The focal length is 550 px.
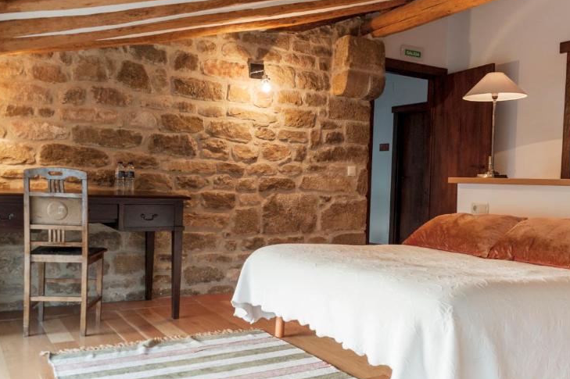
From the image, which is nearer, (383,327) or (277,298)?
(383,327)

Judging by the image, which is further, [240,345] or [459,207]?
[459,207]

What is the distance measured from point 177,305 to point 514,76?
12.4 feet

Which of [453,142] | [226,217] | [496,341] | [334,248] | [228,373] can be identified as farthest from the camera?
[453,142]

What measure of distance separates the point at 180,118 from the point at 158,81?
0.32 meters

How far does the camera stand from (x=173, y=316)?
144 inches

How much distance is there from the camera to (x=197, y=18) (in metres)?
3.58

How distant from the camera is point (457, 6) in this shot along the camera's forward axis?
4188 mm

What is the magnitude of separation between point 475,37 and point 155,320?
420 cm

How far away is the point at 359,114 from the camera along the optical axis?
5286 mm

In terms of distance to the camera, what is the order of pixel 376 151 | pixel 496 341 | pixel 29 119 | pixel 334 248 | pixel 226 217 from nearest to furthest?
pixel 496 341 < pixel 334 248 < pixel 29 119 < pixel 226 217 < pixel 376 151

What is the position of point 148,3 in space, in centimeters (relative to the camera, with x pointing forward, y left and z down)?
(288, 71, -96)

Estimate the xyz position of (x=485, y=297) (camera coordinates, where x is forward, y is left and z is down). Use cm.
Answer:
(195, -73, 39)

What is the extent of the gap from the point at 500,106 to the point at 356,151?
4.94ft

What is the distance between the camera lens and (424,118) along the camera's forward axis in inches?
282

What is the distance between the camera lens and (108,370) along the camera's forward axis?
2640 mm

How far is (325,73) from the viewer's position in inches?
200

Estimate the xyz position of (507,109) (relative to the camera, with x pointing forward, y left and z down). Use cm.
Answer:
(523, -218, -79)

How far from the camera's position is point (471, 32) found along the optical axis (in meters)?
5.61

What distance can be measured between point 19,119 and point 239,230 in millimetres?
1837

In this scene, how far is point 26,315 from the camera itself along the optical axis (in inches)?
125

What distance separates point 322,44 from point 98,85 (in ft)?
6.69

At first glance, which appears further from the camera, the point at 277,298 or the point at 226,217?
the point at 226,217
